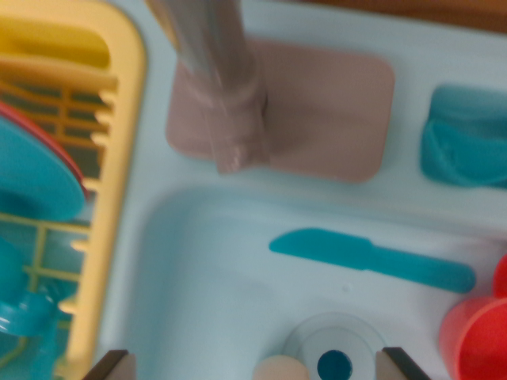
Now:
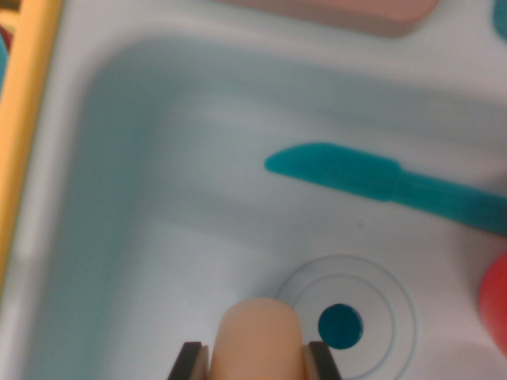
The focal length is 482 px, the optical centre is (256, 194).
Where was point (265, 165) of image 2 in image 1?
[270, 246]
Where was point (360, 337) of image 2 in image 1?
[350, 375]
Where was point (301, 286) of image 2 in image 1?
[303, 338]
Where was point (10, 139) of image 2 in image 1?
[99, 268]
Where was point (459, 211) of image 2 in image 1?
[419, 275]
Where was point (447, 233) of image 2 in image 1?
[411, 291]
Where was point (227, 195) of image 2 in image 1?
[242, 271]
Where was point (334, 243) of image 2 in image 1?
[326, 303]
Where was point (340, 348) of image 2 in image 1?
out of view
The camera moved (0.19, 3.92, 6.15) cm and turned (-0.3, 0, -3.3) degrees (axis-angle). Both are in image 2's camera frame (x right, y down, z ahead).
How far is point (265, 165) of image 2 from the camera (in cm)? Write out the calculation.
Match in image 1: (270, 246)
Lens distortion: small
Corrected for the turn = (270, 246) rotated by (0.3, 0, 3.3) degrees = (267, 244)
Parallax in y = 244 - 165 = 79 px
Pixels from centre = 244 - 194 = 50 px
Depth = (focal length * move down - pixels from centre * move ahead) / parallax = (482 * 3.92 - 50 * 6.15) / 79 = (1889.44 - 307.5) / 79 = 1581.94 / 79 = 20.0 cm
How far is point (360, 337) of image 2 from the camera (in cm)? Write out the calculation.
Match in image 1: (350, 375)
Lens distortion: small
Corrected for the turn = (350, 375) rotated by (0.3, 0, 3.3) degrees = (339, 377)
Parallax in y = 377 - 337 = 40 px
Pixels from centre = 377 - 194 = 183 px
Depth = (focal length * move down - pixels from centre * move ahead) / parallax = (482 * 3.92 - 183 * 6.15) / 40 = (1889.44 - 1125.45) / 40 = 763.99 / 40 = 19.1 cm
